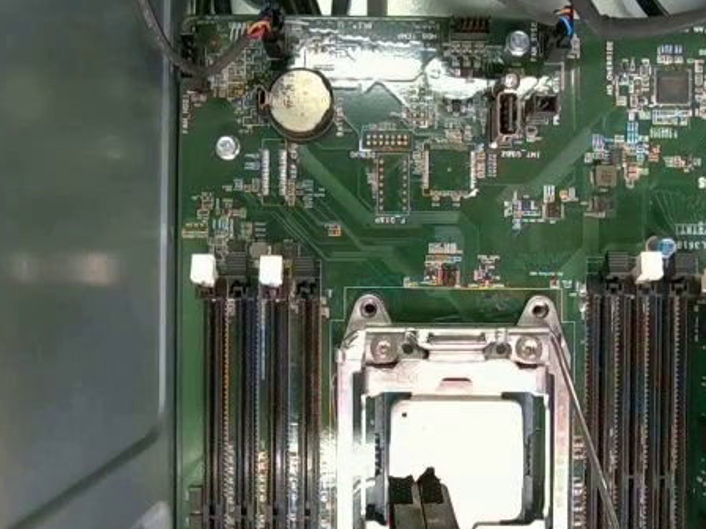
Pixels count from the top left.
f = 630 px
Need depth of the spot at (x=484, y=265) from the camera. Report lengths in inches.
Answer: 8.0 inches
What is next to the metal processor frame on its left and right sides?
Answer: There are rows of long, narrow memory slots on both sides of the frame.
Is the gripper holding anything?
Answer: No, the dark gripper tips don't appear to be holding anything.
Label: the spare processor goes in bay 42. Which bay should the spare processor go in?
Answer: The spare processor should go in bay 42.
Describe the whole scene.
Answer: A green circuit board sits beside a smooth grey metal surface, seen from above. A silver processor in a metal frame is near the bottom, with long memory slots on either side. A round coin battery, small connectors and several cables are near the top.
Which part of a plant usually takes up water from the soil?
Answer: The roots
The thin metal locking lever at (x=593, y=451) vs the spot at (x=3, y=11): is the first one farther from the camera?
Answer: yes
